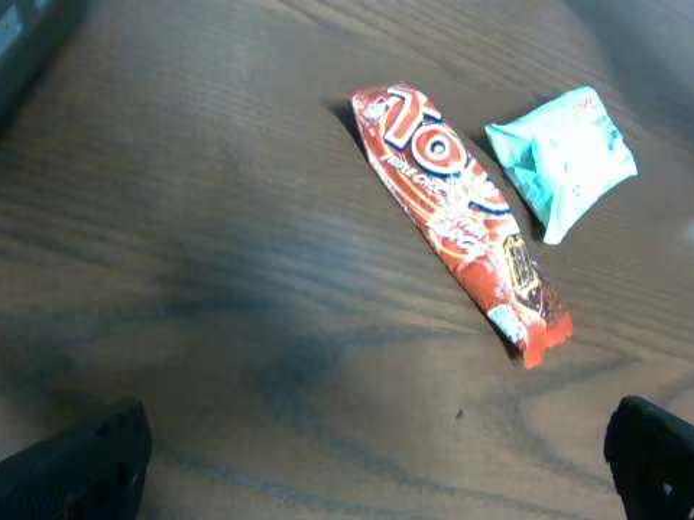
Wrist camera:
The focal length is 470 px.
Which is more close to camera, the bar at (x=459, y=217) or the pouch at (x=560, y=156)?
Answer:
bar
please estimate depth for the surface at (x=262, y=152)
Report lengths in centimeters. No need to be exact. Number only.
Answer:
23
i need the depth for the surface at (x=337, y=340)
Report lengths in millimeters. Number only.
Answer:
205
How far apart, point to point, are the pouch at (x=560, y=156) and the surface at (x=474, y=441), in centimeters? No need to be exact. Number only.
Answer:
17
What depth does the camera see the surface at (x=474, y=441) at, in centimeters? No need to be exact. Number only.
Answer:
21
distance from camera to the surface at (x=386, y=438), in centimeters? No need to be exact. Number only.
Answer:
20
